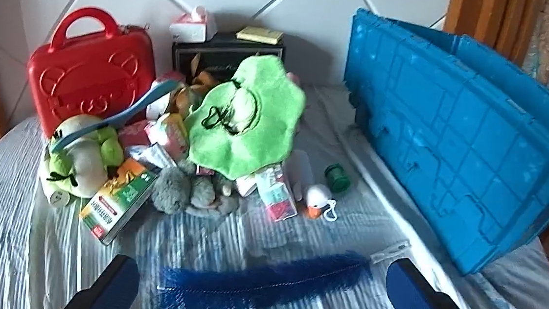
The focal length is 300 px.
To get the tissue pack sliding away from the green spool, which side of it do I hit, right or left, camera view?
right
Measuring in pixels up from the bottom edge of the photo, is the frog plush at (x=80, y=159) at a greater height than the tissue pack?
no
